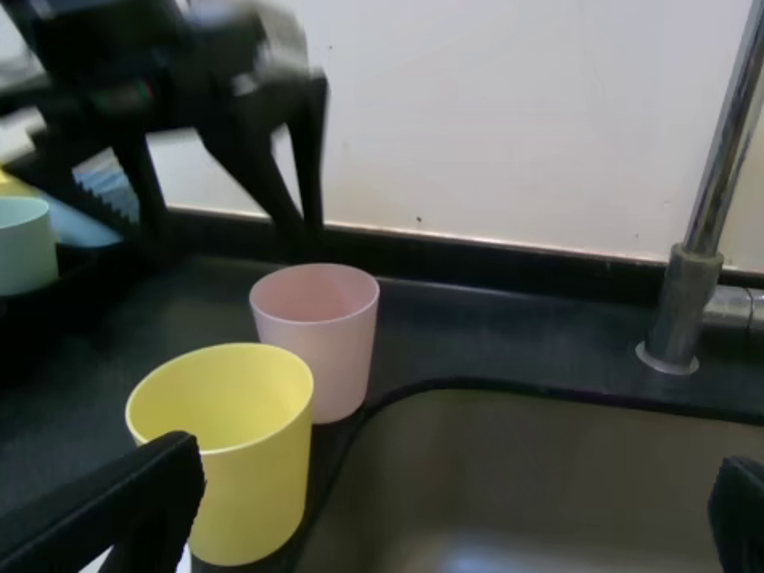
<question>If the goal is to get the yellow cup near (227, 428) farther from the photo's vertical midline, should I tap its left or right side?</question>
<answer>right</answer>
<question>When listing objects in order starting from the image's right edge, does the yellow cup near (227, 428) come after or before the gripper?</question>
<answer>after</answer>
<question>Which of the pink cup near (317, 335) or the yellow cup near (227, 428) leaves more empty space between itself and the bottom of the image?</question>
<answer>the pink cup</answer>
